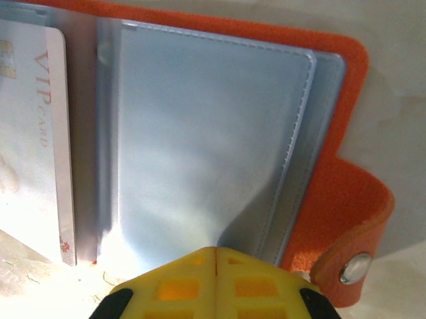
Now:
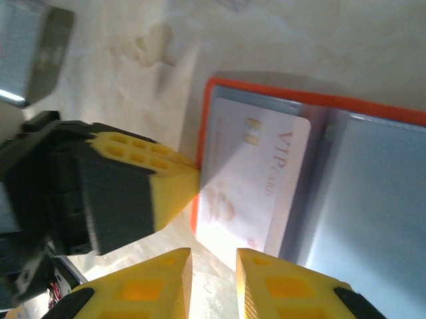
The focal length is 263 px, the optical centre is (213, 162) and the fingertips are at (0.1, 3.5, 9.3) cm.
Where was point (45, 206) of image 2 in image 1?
out of view
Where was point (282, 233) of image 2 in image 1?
[71, 193]
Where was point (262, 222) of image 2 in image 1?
[48, 183]
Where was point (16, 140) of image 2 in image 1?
out of view
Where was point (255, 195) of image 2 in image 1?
[32, 149]
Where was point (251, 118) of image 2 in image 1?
[1, 39]
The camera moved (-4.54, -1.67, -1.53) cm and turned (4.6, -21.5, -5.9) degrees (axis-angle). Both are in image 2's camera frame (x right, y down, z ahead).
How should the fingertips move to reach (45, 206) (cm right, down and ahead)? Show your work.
Same point in image 1: out of view, so can't triangulate
Estimated depth: about 12.3 cm
Right of the camera = (x - centre x) * depth / focal length = (45 - 213) * 12.3 / 263 = -7.9 cm
Down from the camera = (y - centre y) * depth / focal length = (206 - 162) * 12.3 / 263 = 2.1 cm
Offset = (right, down, depth) - fingertips = (-7.9, 2.1, 12.3) - (0.1, 3.5, 9.3) = (-8.0, -1.4, 3.0) cm
Between the fingers? no
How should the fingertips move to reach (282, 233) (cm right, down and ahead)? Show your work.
Same point in image 1: (71, 193)
Lens distortion: small
With the camera's turn undone = (71, 193) rotated by (-4.6, 21.5, 5.9) degrees = (177, 201)
Shift in x = 177 - 282 = -105 px
Pixels from centre = 177 - 213 = -36 px
Depth = (focal length * move right - pixels from centre * move ahead) / shift = (263 * (-4.54) - (-36) * (-1.53)) / (-105) = (-1194.02 - 55.08) / (-105) = -1249.1 / (-105) = 11.9 cm
Right of the camera = (x - centre x) * depth / focal length = (282 - 213) * 11.9 / 263 = 3.1 cm
Down from the camera = (y - centre y) * depth / focal length = (233 - 162) * 11.9 / 263 = 3.2 cm
Offset = (right, down, depth) - fingertips = (3.1, 3.2, 11.9) - (0.1, 3.5, 9.3) = (3.0, -0.3, 2.6) cm
Between the fingers? no
